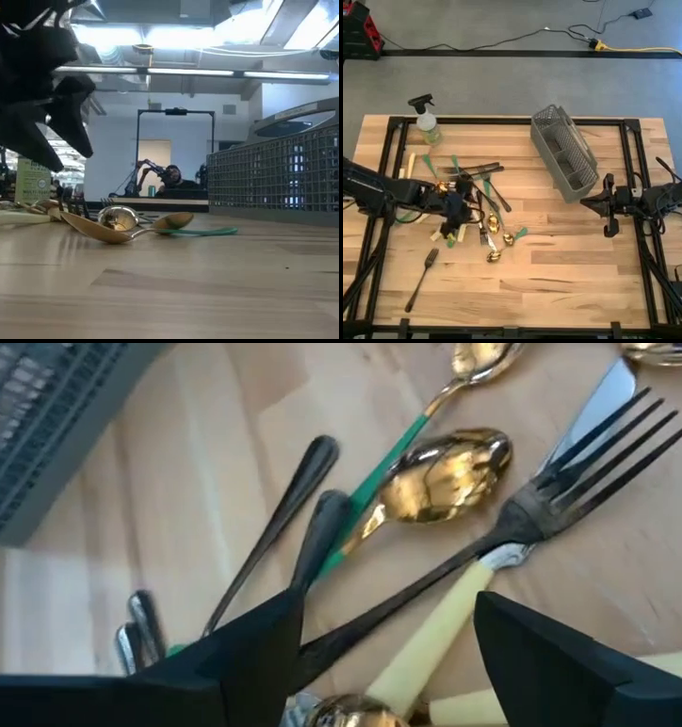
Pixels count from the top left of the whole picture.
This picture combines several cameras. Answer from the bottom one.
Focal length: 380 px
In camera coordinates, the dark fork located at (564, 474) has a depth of 16.0 cm.
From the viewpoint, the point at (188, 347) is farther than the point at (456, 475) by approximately 13.5 cm.
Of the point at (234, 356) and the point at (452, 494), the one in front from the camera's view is the point at (452, 494).
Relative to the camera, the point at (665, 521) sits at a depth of 14.2 cm.
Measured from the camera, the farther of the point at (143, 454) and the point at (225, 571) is the point at (143, 454).
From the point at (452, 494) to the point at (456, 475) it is 0.9 cm.
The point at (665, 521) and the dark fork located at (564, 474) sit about 4.1 cm from each other.
